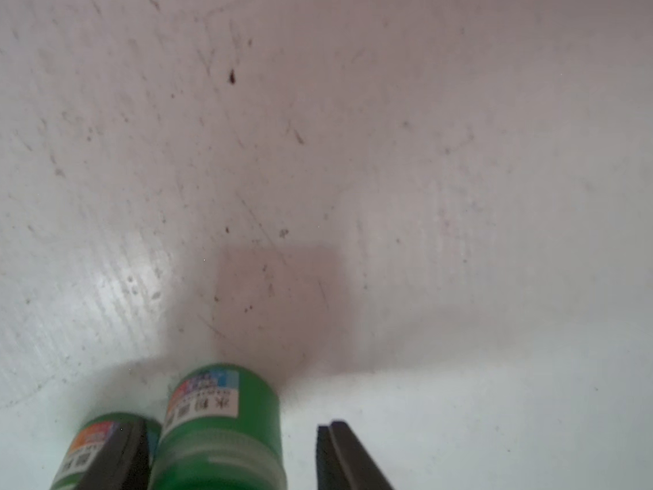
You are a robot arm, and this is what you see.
In terms of depth, which comes first from the camera: the spot at pixel column 271, row 56 or the spot at pixel column 77, row 444? The spot at pixel column 271, row 56.
Depth of the spot at pixel column 629, row 48 from the viewer? 9.7 cm.
Compare the depth of the spot at pixel column 557, row 239 and the green can at pixel column 219, row 477; which is closer to the camera? The green can at pixel column 219, row 477.
Say how far the spot at pixel column 77, row 444 is from the green can at pixel column 219, row 477. 5.7 cm.
Does the spot at pixel column 589, row 337 fall at a range of less than 30 cm from the camera? Yes.
what is distance of the spot at pixel column 539, row 201 to the camera 10.8 cm.
how far between the spot at pixel column 539, row 201 and the spot at pixel column 557, row 239 1.2 cm.
